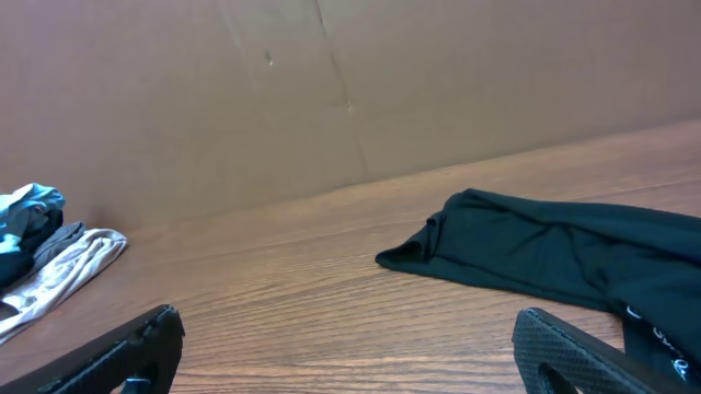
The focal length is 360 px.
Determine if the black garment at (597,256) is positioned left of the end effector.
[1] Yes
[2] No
2
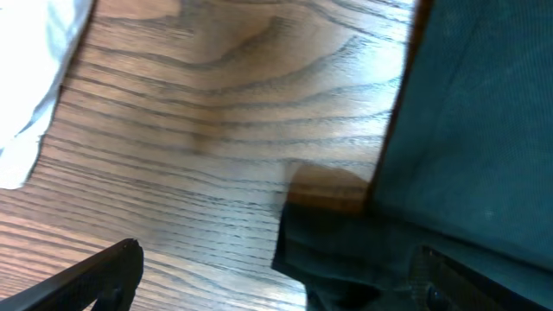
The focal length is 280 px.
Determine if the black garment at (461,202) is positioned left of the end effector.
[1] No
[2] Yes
1
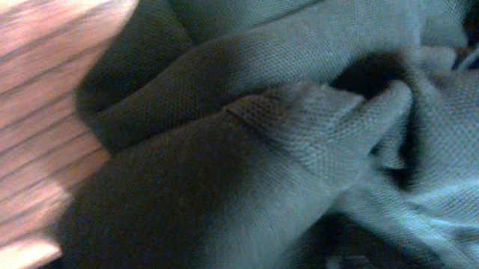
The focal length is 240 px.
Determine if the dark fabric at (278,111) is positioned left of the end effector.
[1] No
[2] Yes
1
